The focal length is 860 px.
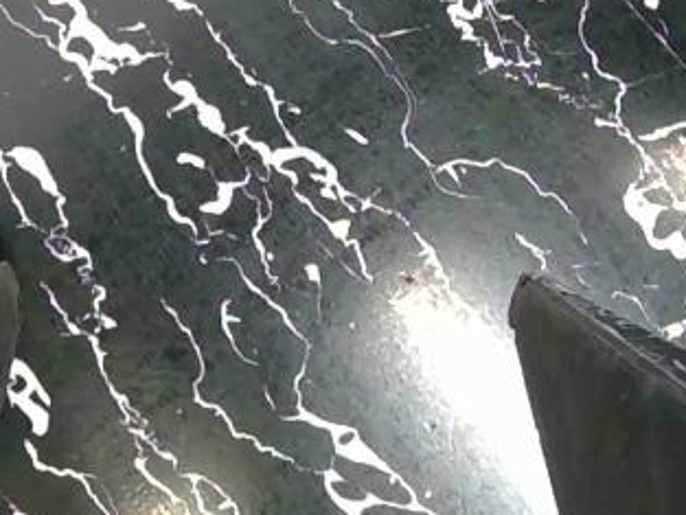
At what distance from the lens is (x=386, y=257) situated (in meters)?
0.350

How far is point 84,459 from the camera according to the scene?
33.1 cm

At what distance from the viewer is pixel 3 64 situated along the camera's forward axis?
0.346m

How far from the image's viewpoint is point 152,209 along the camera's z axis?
344 mm

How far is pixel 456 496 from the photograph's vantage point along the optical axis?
0.342 meters

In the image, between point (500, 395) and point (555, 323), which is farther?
point (500, 395)

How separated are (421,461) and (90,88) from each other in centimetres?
20.2

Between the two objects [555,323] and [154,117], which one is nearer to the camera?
[555,323]

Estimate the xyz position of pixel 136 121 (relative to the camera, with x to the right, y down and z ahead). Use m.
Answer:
(-0.086, -0.057, 0.348)

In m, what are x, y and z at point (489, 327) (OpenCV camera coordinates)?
(0.058, 0.027, 0.350)

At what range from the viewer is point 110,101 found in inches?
13.69

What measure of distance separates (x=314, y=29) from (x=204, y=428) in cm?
17.0

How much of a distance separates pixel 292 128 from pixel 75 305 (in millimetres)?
114

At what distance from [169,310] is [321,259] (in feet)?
0.210

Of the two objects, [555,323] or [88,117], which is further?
[88,117]

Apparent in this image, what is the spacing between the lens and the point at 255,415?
1.112 feet

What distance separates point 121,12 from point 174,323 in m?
0.134

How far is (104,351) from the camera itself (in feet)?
1.104

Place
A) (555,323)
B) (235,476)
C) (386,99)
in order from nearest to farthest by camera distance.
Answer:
(555,323) → (235,476) → (386,99)

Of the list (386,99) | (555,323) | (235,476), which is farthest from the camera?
(386,99)

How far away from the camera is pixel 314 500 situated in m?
0.337

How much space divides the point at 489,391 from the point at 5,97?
23.2 centimetres

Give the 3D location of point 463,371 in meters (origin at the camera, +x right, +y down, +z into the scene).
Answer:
(0.047, 0.044, 0.348)
